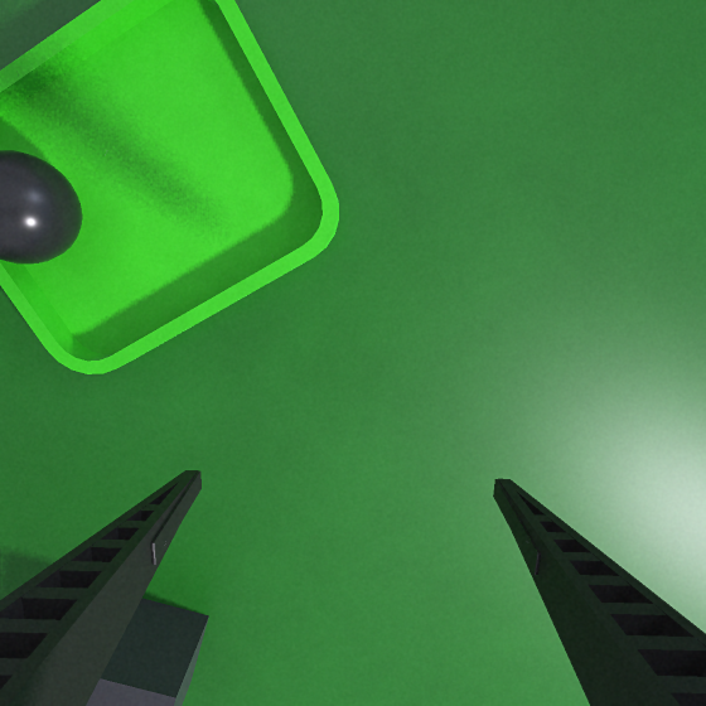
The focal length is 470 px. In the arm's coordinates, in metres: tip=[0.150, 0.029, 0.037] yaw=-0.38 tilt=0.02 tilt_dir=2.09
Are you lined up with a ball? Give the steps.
Ball: pixel (35, 209)
Going straight down, the gripper lands at: (353, 382)
Offset right in the image ≈ -0.109 m
Offset up in the image ≈ 0.067 m
Image right, in the arm's axes = (cos(yaw), sin(yaw)) = (cos(-0.38), sin(-0.38)) = (0.929, -0.371)
Image up, in the arm's axes = (-sin(yaw), cos(yaw)) = (0.371, 0.929)
Move = offset right × image right + offset up × image up = -0.109 × (0.929, -0.371) + 0.067 × (0.371, 0.929) = (-0.076, 0.103) m
Goal = tip + move = (0.150, 0.029) + (-0.076, 0.103) = (0.074, 0.132) m
Length of the move = √((-0.076)² + 0.103²) = 0.128 m
Lined up (within 0.02 m)? 0.128 ≥ 0.02, so no
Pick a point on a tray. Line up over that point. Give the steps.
Tray: pixel (159, 175)
Going straight down, the gripper lands at: (353, 382)
Offset right in the image ≈ -0.080 m
Offset up in the image ≈ 0.083 m
Image right, in the arm's axes = (cos(yaw), sin(yaw)) = (cos(-0.38), sin(-0.38)) = (0.929, -0.371)
Image up, in the arm's axes = (-sin(yaw), cos(yaw)) = (0.371, 0.929)
Move = offset right × image right + offset up × image up = -0.080 × (0.929, -0.371) + 0.083 × (0.371, 0.929) = (-0.044, 0.107) m
Goal = tip + move = (0.150, 0.029) + (-0.044, 0.107) = (0.106, 0.136) m
Length of the move = √((-0.044)² + 0.107²) = 0.116 m
Lined up before moving (within 0.02 m)? 0.116 ≥ 0.02, so no
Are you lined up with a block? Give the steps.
Block: pixel (153, 658)
Going straight down, the gripper lands at: (353, 382)
Offset right in the image ≈ -0.084 m
Offset up in the image ≈ -0.123 m
Image right, in the arm's axes = (cos(yaw), sin(yaw)) = (cos(-0.38), sin(-0.38)) = (0.929, -0.371)
Image up, in the arm's axes = (-sin(yaw), cos(yaw)) = (0.371, 0.929)
Move = offset right × image right + offset up × image up = -0.084 × (0.929, -0.371) + (-0.123) × (0.371, 0.929) = (-0.124, -0.083) m
Goal = tip + move = (0.150, 0.029) + (-0.124, -0.083) = (0.026, -0.054) m
Length of the move = √((-0.124)² + (-0.083)²) = 0.149 m
Lined up (within 0.02 m)? 0.149 ≥ 0.02, so no
